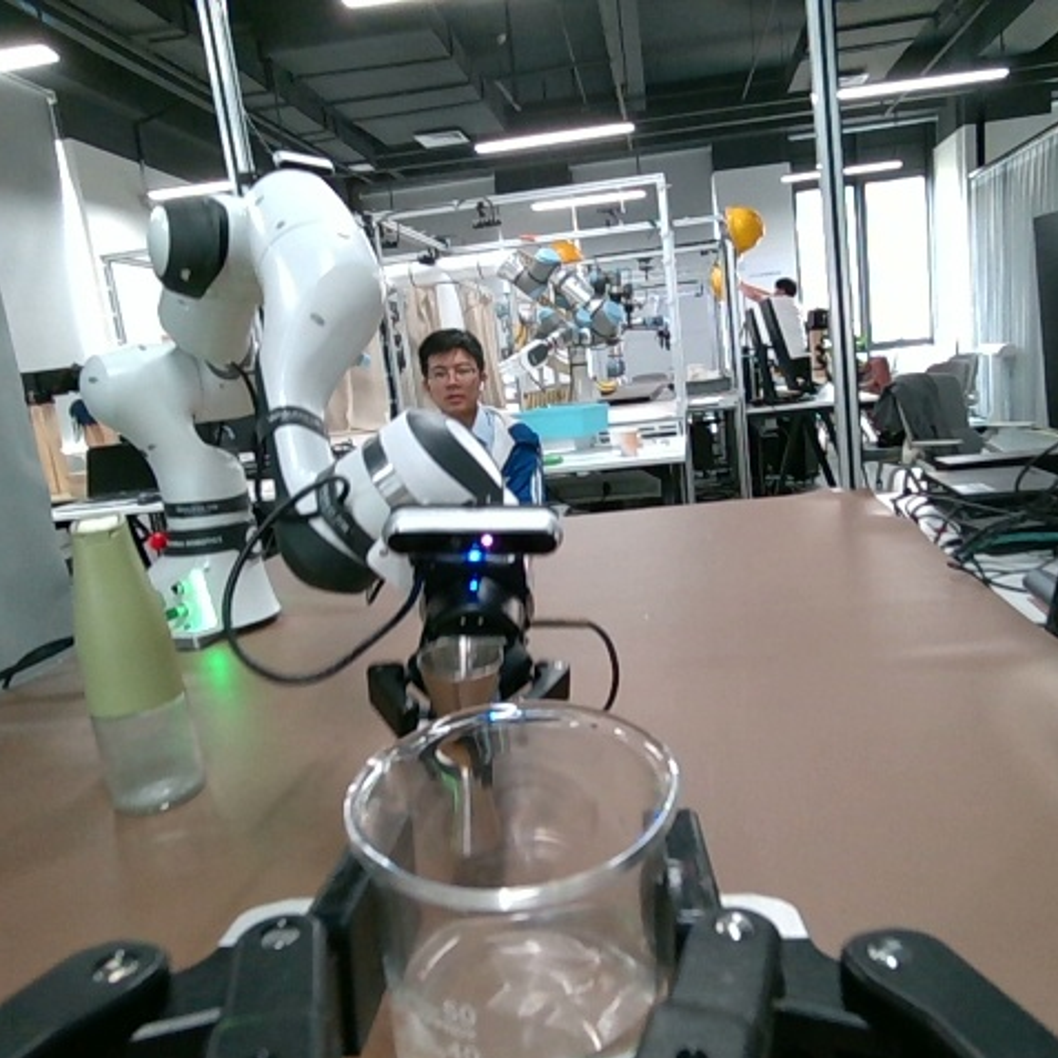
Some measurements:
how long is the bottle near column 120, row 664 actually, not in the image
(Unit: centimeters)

The maximum extent of the bottle near column 120, row 664 is roughly 23.6 cm.

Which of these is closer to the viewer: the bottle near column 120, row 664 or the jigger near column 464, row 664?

Between the bottle near column 120, row 664 and the jigger near column 464, row 664, the lens is nearest to the jigger.

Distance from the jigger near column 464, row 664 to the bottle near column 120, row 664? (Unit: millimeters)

The direct distance between the bottle near column 120, row 664 and the jigger near column 464, row 664 works out to 339 mm.

